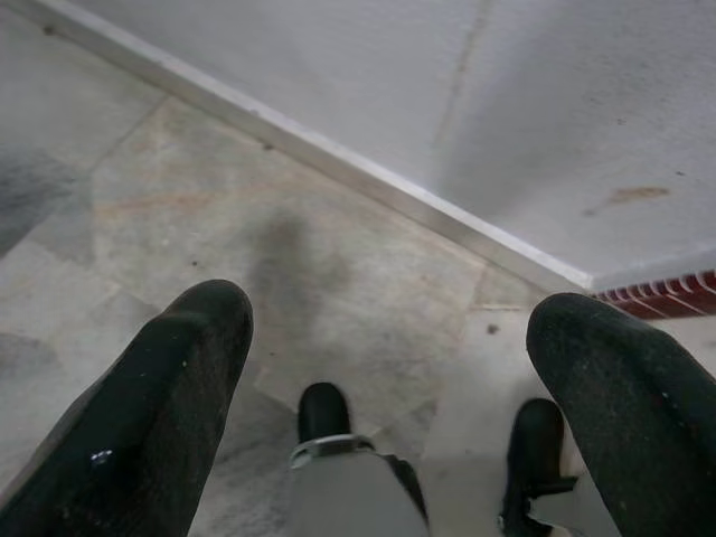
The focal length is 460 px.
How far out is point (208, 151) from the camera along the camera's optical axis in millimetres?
705

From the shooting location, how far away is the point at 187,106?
2.352 feet

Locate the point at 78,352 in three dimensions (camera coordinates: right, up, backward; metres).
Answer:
(-0.393, -0.121, -0.640)

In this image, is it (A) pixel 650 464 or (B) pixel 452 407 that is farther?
(B) pixel 452 407

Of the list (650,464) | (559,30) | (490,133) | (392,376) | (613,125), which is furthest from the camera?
(392,376)

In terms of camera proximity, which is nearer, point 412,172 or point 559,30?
point 559,30

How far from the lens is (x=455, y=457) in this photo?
2.107ft

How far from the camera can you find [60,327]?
64.6 cm

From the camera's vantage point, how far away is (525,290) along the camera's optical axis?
2.260 feet

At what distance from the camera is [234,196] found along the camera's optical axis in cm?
69.4

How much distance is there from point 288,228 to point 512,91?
0.411 m

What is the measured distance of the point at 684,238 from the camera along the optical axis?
0.418 m

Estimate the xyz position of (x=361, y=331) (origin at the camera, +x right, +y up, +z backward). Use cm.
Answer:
(0.4, -9.5, -66.6)

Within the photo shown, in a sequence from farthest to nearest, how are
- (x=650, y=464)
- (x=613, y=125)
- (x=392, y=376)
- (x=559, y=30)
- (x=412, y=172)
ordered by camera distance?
(x=392, y=376), (x=412, y=172), (x=613, y=125), (x=559, y=30), (x=650, y=464)

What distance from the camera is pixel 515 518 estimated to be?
0.621 m

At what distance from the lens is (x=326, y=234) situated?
0.689 m

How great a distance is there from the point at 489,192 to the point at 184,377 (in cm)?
50.5

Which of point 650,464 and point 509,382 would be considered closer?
point 650,464

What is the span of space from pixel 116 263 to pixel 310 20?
1.515ft

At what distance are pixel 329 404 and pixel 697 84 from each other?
1.726 ft

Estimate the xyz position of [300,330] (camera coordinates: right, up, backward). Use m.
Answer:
(-0.085, -0.092, -0.662)

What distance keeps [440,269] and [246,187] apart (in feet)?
1.043

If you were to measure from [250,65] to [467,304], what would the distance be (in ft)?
1.428
